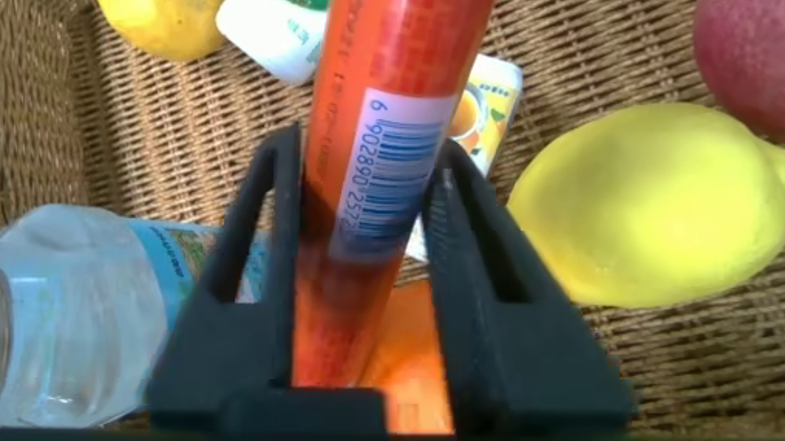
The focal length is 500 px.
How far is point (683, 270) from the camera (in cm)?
14.5
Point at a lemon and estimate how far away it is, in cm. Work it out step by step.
Pixel: (651, 198)
Endpoints: (623, 110), (703, 296)
Size in the image = √((703 − 623)² + (296 − 110)²) = 202 px
Real size ≈ 6.0 cm
Distance = focal length × real size / size in the image = 500 × 6.0 / 202 = 14.9 cm
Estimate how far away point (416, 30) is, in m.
0.082
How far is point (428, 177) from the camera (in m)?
0.103
